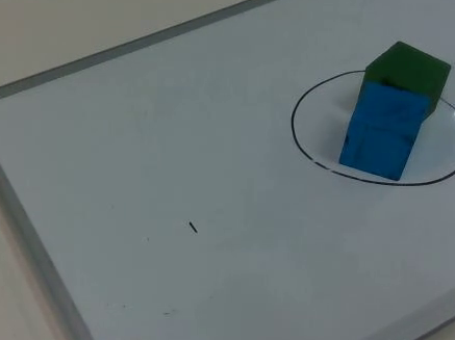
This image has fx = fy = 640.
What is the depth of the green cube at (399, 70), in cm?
50.0
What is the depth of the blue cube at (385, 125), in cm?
48.2
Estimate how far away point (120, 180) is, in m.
0.521
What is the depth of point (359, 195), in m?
0.500
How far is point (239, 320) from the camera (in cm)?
43.2
